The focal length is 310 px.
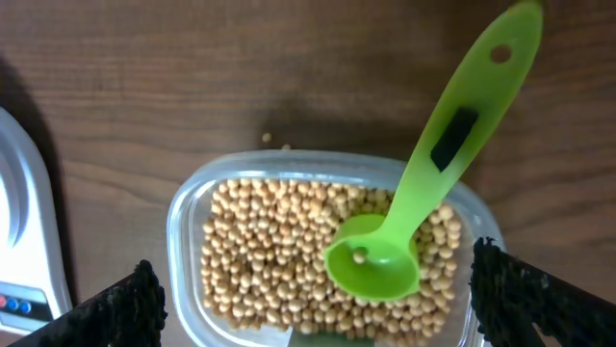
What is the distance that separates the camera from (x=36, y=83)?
0.807ft

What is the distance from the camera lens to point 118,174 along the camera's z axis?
0.248 metres

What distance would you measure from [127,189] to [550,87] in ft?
0.976

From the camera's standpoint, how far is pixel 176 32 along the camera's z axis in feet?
0.701

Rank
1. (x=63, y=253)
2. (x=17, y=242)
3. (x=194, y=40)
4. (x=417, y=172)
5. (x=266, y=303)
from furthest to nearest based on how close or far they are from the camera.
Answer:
(x=63, y=253), (x=17, y=242), (x=194, y=40), (x=266, y=303), (x=417, y=172)

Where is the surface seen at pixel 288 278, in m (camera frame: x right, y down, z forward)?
(-0.010, 0.062, 0.182)

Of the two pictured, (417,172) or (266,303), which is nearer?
(417,172)

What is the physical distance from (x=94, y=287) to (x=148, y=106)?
17.7 centimetres

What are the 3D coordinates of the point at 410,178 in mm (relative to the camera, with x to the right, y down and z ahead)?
(45, 3, 133)

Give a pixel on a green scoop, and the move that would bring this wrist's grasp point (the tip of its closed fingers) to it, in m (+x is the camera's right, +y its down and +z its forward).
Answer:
[434, 183], offset (0.054, -0.030, 0.035)

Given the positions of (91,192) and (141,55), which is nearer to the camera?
(141,55)

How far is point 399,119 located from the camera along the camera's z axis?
0.641 feet

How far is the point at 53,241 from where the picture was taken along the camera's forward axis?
0.262 metres

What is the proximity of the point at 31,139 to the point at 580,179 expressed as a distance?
39.1cm

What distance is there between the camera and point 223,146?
8.81 inches

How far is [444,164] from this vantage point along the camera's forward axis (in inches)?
5.03

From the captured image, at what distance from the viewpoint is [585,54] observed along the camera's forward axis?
0.553ft

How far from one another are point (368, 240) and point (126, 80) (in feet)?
0.675
